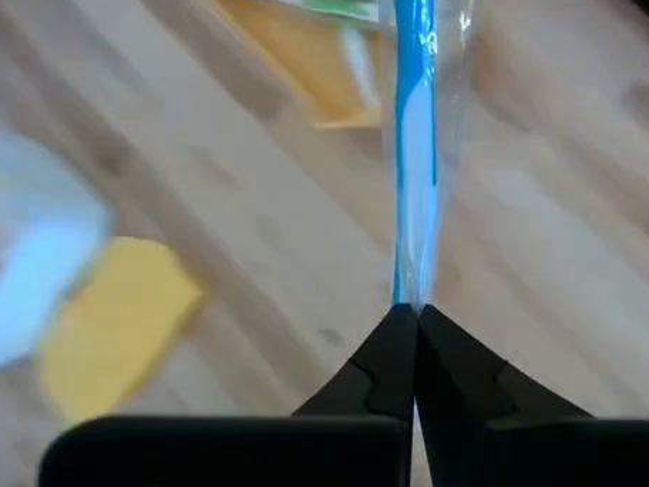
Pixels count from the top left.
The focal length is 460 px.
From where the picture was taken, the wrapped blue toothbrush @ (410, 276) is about 106 mm away.
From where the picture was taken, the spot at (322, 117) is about 343 mm away.
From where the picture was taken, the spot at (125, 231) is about 415 mm away.
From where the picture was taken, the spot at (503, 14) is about 296 mm away.
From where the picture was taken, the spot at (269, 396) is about 369 mm away.
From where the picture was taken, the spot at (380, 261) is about 332 mm away.
